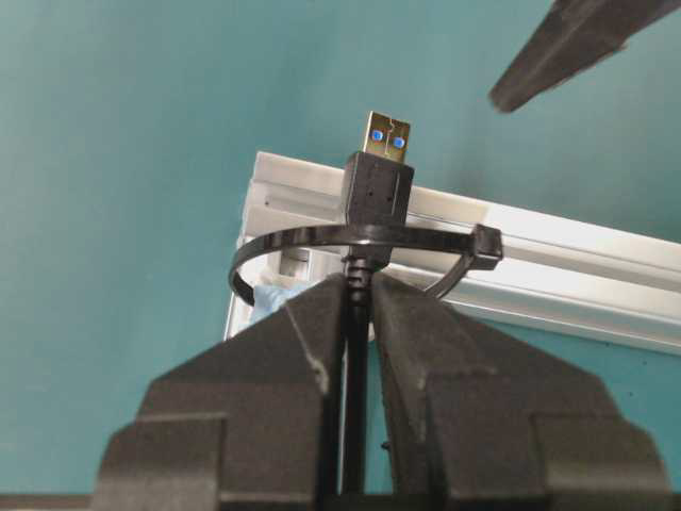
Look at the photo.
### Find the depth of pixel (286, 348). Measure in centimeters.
10.0 cm

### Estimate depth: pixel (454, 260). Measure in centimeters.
19.8 cm

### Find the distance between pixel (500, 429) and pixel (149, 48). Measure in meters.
0.196 m

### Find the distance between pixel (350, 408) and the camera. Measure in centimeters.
13.5 cm

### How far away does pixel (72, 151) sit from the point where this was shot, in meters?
0.213 m

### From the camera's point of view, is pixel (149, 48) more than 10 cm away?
yep

